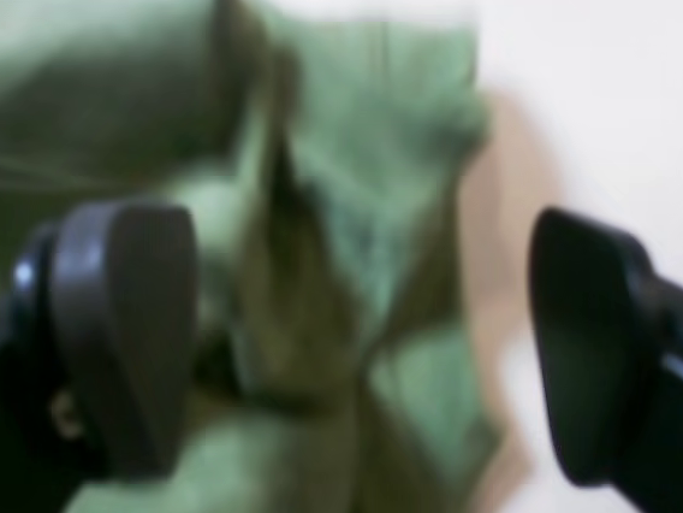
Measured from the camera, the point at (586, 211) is 0.15 meters away.
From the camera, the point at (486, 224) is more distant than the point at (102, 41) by 0.02 meters.
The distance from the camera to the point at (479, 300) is 0.14 meters.
